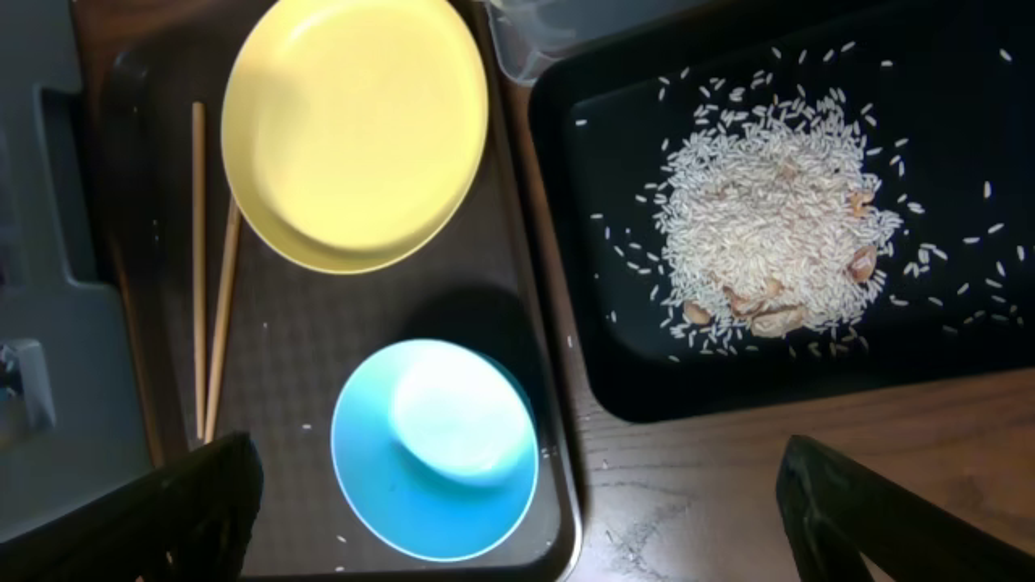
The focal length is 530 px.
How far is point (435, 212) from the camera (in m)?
0.322
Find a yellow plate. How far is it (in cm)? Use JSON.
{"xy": [358, 102], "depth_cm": 33.6}
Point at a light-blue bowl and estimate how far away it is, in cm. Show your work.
Position in the image: (443, 510)
Endpoints: (332, 451), (537, 451)
Span in the image = 537 - 332 = 205 px
Real span ≈ 11.6 cm
Depth = focal length * real span / span in the image = 530 * 11.6 / 205 = 30.0 cm
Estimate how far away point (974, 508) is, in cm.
25.4
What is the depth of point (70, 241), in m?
0.377
